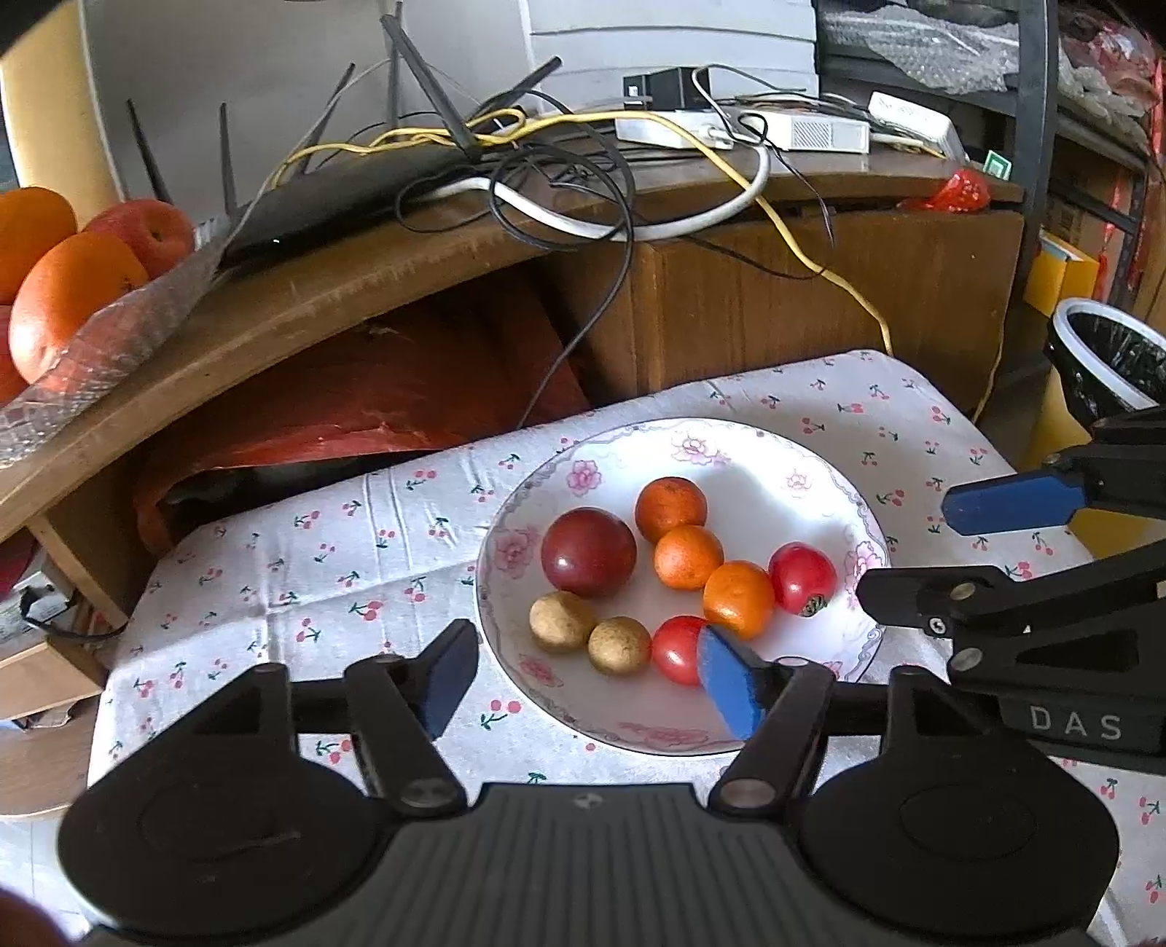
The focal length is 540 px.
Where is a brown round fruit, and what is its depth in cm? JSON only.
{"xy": [589, 547], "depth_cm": 22.9}
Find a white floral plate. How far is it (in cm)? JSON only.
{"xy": [771, 491], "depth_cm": 26.9}
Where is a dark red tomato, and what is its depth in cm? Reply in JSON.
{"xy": [803, 577], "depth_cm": 21.3}
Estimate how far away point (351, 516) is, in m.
0.301
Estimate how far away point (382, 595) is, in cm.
26.6
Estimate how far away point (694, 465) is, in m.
0.287
